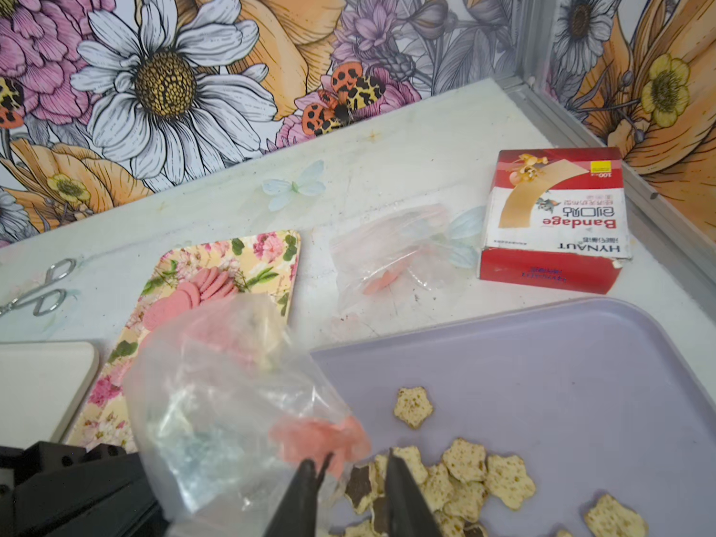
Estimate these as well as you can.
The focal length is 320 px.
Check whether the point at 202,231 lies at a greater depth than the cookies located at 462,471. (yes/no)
yes
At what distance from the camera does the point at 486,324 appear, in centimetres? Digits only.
27.7
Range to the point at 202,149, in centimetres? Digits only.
59.0
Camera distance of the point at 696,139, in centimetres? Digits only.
32.9
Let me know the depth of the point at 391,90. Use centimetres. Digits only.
57.9
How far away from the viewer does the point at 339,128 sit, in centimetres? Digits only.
60.4
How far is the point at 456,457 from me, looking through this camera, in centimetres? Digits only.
21.7
